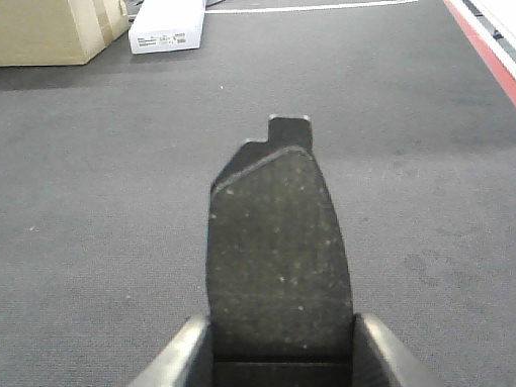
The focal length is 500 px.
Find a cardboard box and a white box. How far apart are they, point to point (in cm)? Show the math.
Cardboard box: at (2, 32), depth ≈ 97.4 cm
White box: at (166, 25), depth ≈ 102.5 cm
Offset in the image plane ≈ 30.7 cm
Depth offset = 102.5 − 97.4 = 5.1 cm
Straight-line distance = √(offset in the image plane² + depth offset²) = √(30.7² + 5.1²) = 31.1 cm
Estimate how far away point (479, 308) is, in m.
0.428
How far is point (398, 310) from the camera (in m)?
0.433
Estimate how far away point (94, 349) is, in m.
0.423
